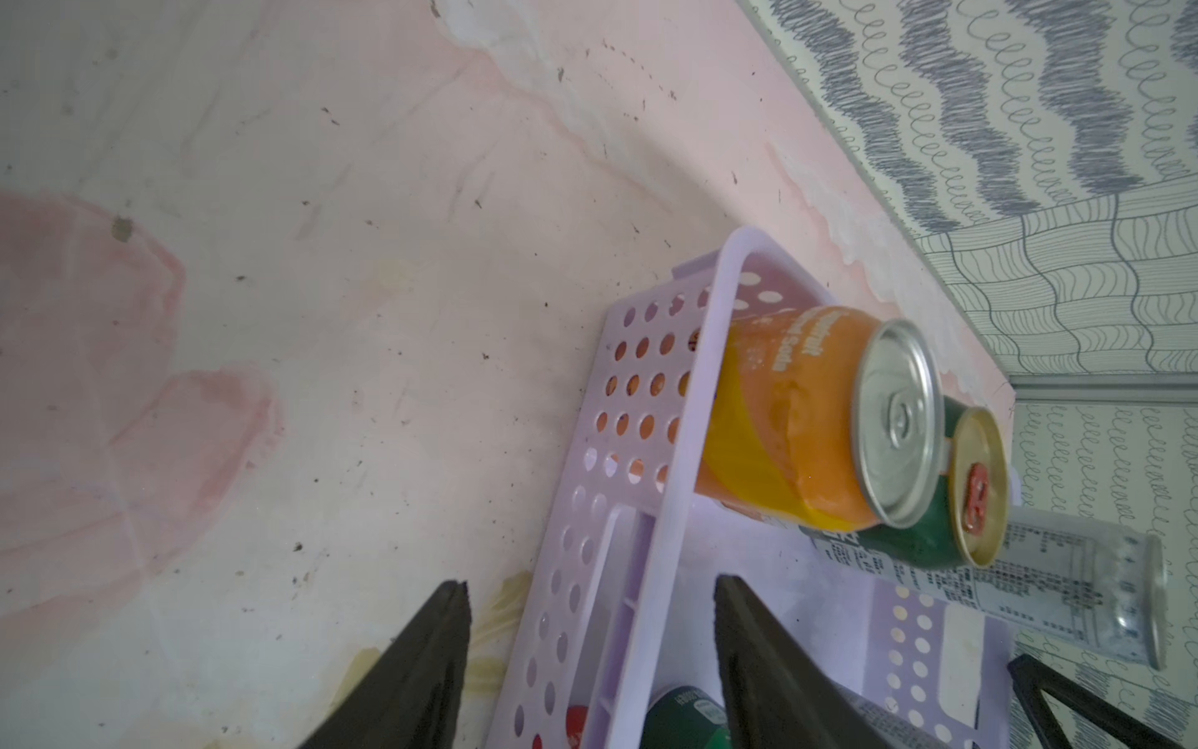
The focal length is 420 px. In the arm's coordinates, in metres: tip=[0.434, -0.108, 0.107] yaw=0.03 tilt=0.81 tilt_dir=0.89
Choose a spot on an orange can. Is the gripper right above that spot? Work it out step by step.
Orange can: at (821, 450)
Spot straight below the gripper: (467, 524)
Gap right in the picture ~ 0.056 m
Gap up in the picture ~ 0.030 m
Picture right, in the arm's axes = (cos(yaw), sin(yaw)) = (cos(0.03), sin(0.03)) = (1.000, 0.030)
Picture up, in the arm's axes = (-sin(yaw), cos(yaw)) = (-0.030, 1.000)
Move = gap right * picture right + gap up * picture up = 0.056 * (1.000, 0.030) + 0.030 * (-0.030, 1.000) = (0.055, 0.032) m
New position = tip + move = (0.434, -0.108) + (0.055, 0.032) = (0.489, -0.076) m
Distance to move = sqrt(0.055**2 + 0.032**2) = 0.064 m
Lined up (within 0.02 m)? 0.064 >= 0.02, so no
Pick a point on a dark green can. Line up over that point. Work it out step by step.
Dark green can: at (684, 721)
Spot straight below the gripper: (467, 524)
Gap right in the picture ~ 0.097 m
Gap up in the picture ~ -0.093 m
Picture right, in the arm's axes = (cos(yaw), sin(yaw)) = (cos(0.03), sin(0.03)) = (1.000, 0.030)
Picture up, in the arm's axes = (-sin(yaw), cos(yaw)) = (-0.030, 1.000)
Move = gap right * picture right + gap up * picture up = 0.097 * (1.000, 0.030) + (-0.093) * (-0.030, 1.000) = (0.100, -0.090) m
New position = tip + move = (0.434, -0.108) + (0.100, -0.090) = (0.534, -0.198) m
Distance to move = sqrt(0.100**2 + (-0.090)**2) = 0.135 m
Already lined up (within 0.02 m)? 0.135 >= 0.02, so no
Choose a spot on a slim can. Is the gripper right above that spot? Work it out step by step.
Slim can: at (1075, 578)
Spot straight below the gripper: (467, 524)
Gap right in the picture ~ 0.239 m
Gap up in the picture ~ -0.031 m
Picture right, in the arm's axes = (cos(yaw), sin(yaw)) = (cos(0.03), sin(0.03)) = (1.000, 0.030)
Picture up, in the arm's axes = (-sin(yaw), cos(yaw)) = (-0.030, 1.000)
Move = gap right * picture right + gap up * picture up = 0.239 * (1.000, 0.030) + (-0.031) * (-0.030, 1.000) = (0.240, -0.024) m
New position = tip + move = (0.434, -0.108) + (0.240, -0.024) = (0.674, -0.132) m
Distance to move = sqrt(0.240**2 + (-0.024)**2) = 0.241 m
Lined up (within 0.02 m)? 0.241 >= 0.02, so no
